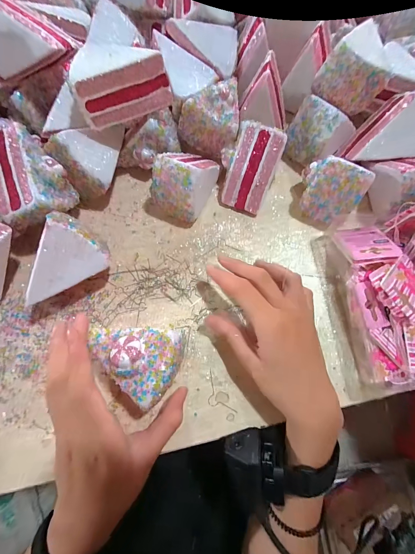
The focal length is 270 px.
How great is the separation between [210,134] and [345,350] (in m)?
0.275

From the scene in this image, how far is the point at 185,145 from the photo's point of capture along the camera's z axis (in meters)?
0.340

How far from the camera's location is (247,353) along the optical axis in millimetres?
238

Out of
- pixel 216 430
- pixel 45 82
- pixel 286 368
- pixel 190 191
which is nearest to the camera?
pixel 286 368

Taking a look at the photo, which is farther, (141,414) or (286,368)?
(141,414)

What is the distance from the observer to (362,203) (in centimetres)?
33.0

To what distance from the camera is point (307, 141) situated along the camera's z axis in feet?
1.025

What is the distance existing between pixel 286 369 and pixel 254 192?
191mm

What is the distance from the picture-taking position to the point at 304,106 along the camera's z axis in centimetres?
30.0

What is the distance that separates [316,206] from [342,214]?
0.028m

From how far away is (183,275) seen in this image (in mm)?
296

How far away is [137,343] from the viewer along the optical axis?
0.214 metres

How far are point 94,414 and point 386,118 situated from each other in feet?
1.313

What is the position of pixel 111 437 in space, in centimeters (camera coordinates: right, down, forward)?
(-7.1, 11.8, 20.0)

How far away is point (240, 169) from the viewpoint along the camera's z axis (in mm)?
300

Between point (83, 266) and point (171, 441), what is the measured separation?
17.8 centimetres

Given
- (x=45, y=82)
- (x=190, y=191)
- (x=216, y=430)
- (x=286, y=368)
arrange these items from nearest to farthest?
(x=286, y=368) < (x=216, y=430) < (x=190, y=191) < (x=45, y=82)

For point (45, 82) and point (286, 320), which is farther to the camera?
point (45, 82)

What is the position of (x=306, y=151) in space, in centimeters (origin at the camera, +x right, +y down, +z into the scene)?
(11.7, -14.8, 31.9)

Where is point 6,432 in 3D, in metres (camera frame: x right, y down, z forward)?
(-0.185, 0.143, 0.249)

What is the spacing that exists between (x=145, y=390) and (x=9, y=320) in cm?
17.7

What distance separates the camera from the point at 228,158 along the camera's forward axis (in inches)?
12.03

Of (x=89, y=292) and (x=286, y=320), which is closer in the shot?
(x=286, y=320)
